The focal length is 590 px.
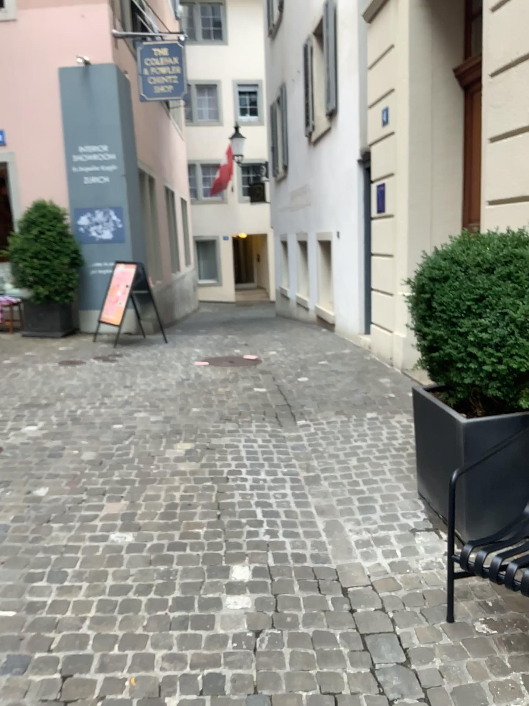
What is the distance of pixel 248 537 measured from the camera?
282 cm

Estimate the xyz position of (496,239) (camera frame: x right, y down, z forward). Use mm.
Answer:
(1006, -455, 2564)

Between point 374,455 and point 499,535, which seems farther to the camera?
point 374,455

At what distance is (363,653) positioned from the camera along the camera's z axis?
2105 millimetres

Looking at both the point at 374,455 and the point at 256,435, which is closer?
the point at 374,455

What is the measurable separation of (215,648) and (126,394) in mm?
3120

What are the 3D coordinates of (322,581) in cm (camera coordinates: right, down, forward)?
(25, 100, 250)

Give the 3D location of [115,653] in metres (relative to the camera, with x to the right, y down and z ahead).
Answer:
(-0.52, 1.08, 2.08)

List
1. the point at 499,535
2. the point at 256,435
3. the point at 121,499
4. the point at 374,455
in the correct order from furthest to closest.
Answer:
the point at 256,435 → the point at 374,455 → the point at 121,499 → the point at 499,535

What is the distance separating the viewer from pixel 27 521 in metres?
2.94

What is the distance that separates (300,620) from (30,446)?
234 centimetres

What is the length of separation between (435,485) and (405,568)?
0.45 m

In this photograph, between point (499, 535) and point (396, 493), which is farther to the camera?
point (396, 493)

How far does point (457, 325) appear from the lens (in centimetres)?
257

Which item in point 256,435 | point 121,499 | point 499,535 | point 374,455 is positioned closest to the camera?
point 499,535

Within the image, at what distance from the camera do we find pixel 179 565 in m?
2.59

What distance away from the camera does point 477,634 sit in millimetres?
2168

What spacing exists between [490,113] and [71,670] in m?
3.56

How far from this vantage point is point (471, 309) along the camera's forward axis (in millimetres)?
2521

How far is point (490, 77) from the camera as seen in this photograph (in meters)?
3.53

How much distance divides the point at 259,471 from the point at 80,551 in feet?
3.91

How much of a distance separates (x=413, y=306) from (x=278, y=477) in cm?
133

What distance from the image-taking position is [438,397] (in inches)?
114
